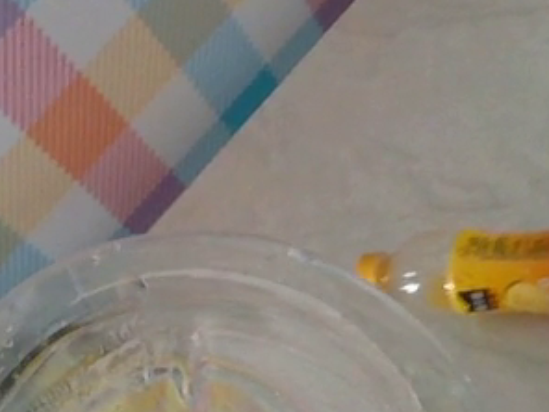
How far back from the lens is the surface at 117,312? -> 8.0 centimeters
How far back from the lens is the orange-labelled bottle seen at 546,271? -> 50.1 centimeters
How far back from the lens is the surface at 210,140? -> 89.8 centimeters
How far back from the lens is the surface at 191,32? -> 82.7 centimeters
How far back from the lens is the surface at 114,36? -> 76.6 centimeters
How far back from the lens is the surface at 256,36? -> 88.5 centimeters
